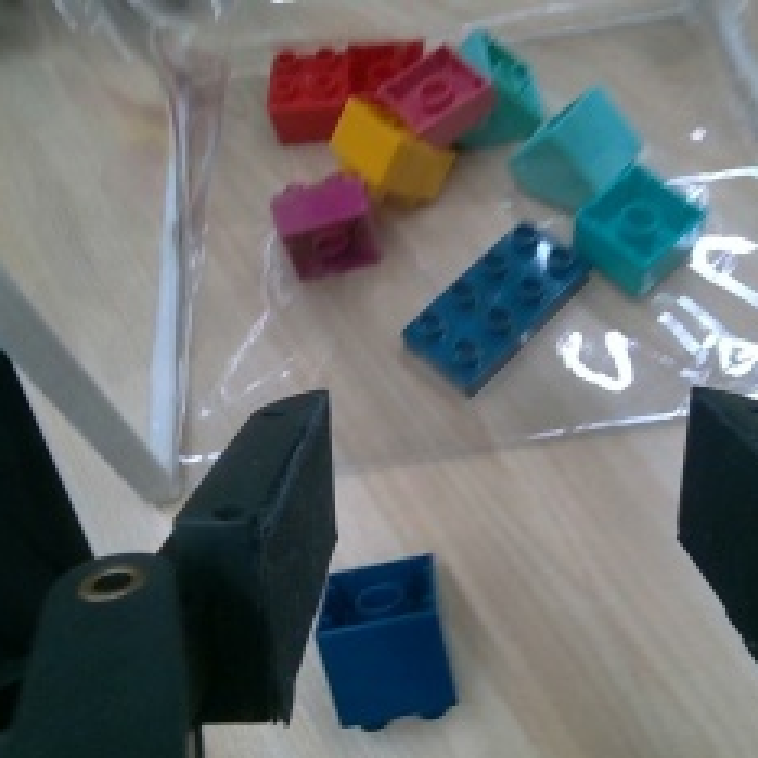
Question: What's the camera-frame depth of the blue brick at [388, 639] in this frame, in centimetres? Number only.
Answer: 17.5

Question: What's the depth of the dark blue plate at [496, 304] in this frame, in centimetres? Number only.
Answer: 23.6

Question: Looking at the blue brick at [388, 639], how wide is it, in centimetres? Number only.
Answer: 3.0

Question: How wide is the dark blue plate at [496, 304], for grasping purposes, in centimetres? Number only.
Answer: 3.1

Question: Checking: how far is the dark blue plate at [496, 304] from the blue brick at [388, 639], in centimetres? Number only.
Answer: 11.3

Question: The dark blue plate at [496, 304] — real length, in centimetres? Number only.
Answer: 6.1

